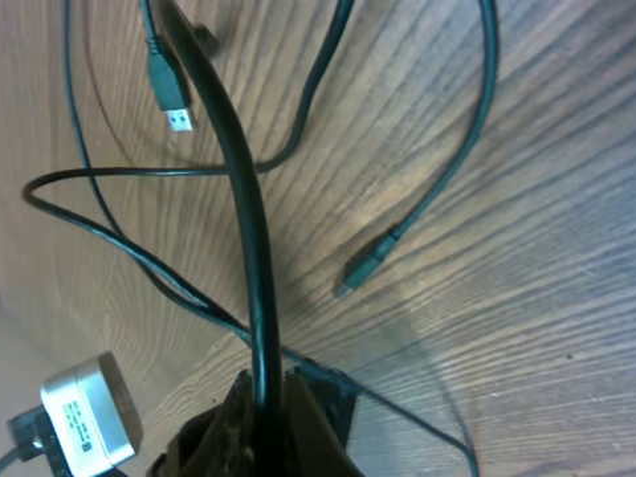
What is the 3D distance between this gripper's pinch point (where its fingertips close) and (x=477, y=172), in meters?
0.113

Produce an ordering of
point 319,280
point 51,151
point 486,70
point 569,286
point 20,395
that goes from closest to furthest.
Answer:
point 486,70 → point 569,286 → point 319,280 → point 51,151 → point 20,395

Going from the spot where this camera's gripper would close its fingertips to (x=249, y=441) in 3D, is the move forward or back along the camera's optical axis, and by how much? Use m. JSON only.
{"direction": "back", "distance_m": 0.031}

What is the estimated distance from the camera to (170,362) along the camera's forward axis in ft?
1.502

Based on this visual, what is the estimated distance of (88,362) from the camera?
0.577 feet

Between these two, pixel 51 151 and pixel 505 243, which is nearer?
pixel 505 243

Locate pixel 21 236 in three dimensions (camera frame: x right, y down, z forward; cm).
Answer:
(-37.3, -0.2, 50.7)

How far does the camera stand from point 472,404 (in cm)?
23.8

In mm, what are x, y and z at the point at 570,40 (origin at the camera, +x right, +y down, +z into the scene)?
(72, -57, 129)

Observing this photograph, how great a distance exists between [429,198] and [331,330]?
0.391 ft

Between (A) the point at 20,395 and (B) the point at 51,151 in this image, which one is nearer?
(B) the point at 51,151

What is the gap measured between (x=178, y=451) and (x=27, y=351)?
2.780ft

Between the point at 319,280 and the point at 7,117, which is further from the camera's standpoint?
the point at 7,117

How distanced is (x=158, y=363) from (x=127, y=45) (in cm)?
36.8

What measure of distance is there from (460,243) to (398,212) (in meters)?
0.029

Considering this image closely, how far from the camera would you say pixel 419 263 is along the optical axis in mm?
202

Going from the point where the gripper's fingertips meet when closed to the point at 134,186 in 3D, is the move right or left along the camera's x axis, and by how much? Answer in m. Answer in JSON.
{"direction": "left", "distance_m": 0.123}

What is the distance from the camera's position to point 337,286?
0.241 metres

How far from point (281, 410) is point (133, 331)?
44.8cm

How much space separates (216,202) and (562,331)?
18.6cm

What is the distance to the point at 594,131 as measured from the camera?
139 mm

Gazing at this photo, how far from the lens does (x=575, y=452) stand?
0.714 ft

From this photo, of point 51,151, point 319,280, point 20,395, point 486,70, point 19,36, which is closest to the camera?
point 486,70

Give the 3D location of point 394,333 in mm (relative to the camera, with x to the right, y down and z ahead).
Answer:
(41, 51, 238)

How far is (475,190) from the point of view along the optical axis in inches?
6.64

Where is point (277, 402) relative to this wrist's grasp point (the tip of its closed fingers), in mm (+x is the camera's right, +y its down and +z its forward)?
(1, -5, -18)

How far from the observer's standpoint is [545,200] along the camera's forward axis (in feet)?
0.518
